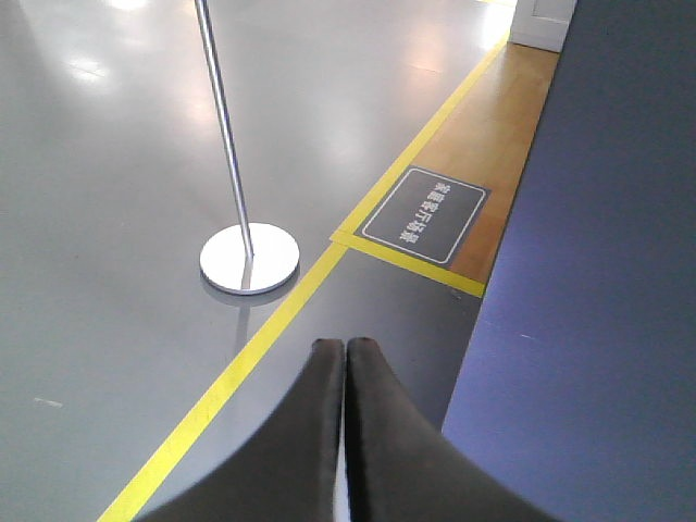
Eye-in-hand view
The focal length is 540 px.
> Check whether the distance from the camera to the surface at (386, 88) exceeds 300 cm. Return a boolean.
false
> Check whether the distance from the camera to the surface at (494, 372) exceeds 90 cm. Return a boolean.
false
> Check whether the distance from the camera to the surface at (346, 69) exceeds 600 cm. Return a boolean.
false
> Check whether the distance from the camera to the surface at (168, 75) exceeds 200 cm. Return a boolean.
true
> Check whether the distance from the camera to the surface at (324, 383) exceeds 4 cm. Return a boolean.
true
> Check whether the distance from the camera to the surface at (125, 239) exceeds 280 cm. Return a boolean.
false
